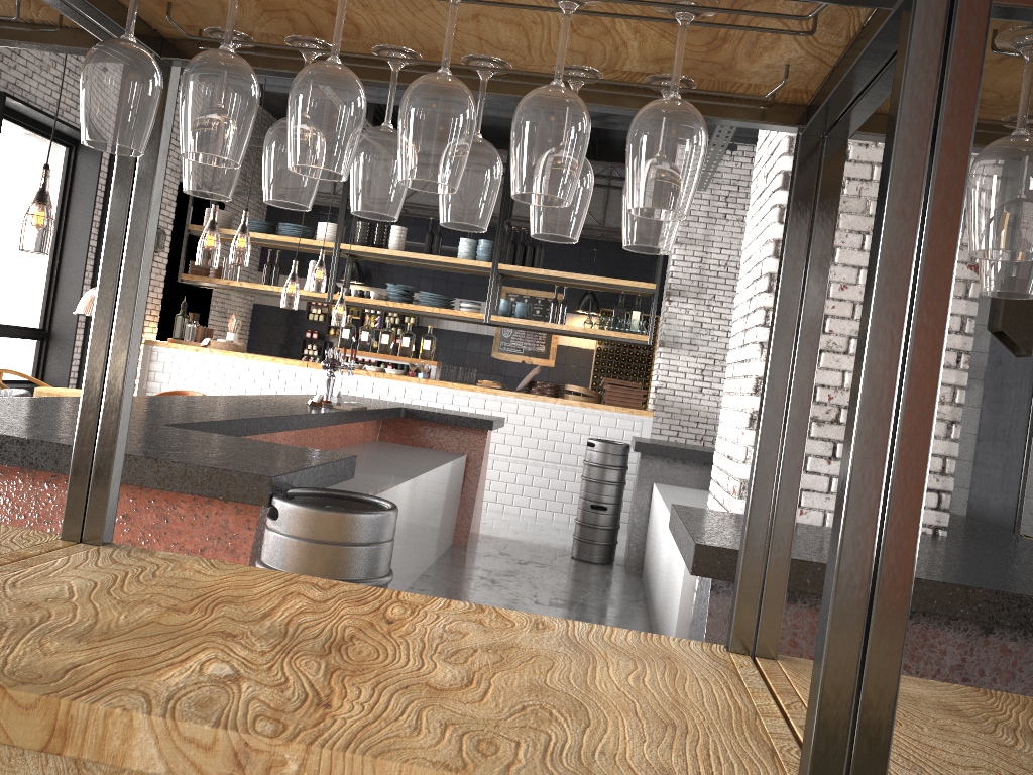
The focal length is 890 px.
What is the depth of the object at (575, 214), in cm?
142.4
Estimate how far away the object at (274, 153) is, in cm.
146.9
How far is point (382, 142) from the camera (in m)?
1.403
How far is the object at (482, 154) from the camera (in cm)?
143.9
